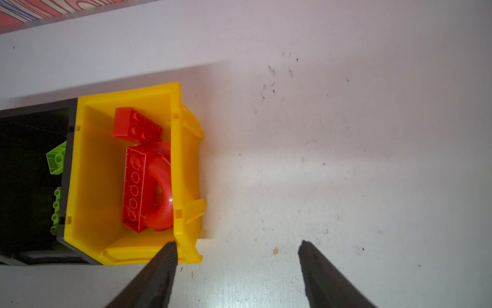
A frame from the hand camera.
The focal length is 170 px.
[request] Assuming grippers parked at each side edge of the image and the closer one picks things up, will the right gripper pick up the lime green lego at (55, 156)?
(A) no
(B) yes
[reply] A
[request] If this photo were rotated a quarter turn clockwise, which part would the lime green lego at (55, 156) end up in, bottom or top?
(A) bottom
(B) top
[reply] B
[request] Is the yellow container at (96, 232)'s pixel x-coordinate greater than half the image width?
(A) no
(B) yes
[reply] A
